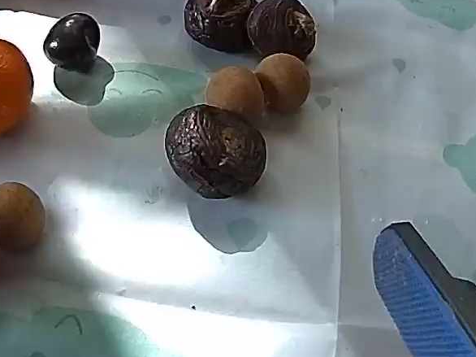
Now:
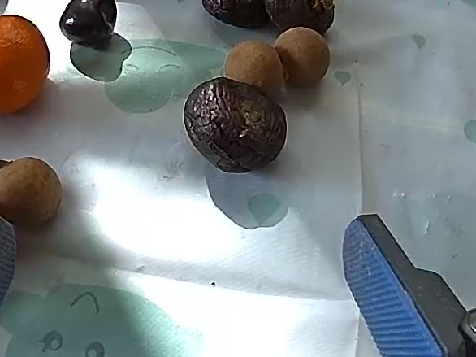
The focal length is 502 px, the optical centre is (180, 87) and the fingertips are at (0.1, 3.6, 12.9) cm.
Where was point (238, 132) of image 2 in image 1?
[219, 160]
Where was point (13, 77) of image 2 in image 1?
out of view
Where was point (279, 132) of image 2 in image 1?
[258, 159]
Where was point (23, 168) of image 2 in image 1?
[7, 193]
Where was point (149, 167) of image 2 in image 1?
[131, 192]
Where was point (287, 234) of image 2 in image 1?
[267, 259]
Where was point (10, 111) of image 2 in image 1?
out of view
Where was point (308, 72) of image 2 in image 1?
[288, 99]
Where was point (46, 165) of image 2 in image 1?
[30, 190]
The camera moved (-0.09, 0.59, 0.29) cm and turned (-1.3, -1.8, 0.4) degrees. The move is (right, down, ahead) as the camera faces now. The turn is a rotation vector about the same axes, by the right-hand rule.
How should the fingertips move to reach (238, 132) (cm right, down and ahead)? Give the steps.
Match in image 1: (219, 160)
Lens distortion: small
With the camera's turn undone = (219, 160) rotated by (1.3, 1.8, -0.4) degrees = (235, 148)
Parallax in y = 148 − 132 = 16 px
Pixels from centre = 148 − 87 = 61 px
Depth = (focal length × move down − pixels from centre × move ahead) / parallax = (502 × 0.59 − 61 × 0.29) / 16 = (296.18 − 17.69) / 16 = 278.49 / 16 = 17.4 cm
Right of the camera = (x − centre x) × depth / focal length = (238 − 180) × 17.4 / 502 = 2.0 cm
Down from the camera = (y − centre y) × depth / focal length = (132 − 87) × 17.4 / 502 = 1.6 cm
Offset = (right, down, depth) − fingertips = (2.0, 1.6, 17.4) − (0.1, 3.6, 12.9) = (1.9, -2.0, 4.5) cm
Between the fingers? no
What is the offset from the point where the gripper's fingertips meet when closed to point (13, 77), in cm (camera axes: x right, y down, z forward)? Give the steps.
Match in image 1: out of view, so can't triangulate
Estimated depth ≈ 18.7 cm
Right of the camera ≈ -6.5 cm
Down from the camera ≈ -0.4 cm
Offset = (right, down, depth) − fingertips = (-6.5, -0.4, 18.7) − (0.1, 3.6, 12.9) = (-6.6, -4.0, 5.8) cm
Between the fingers? no
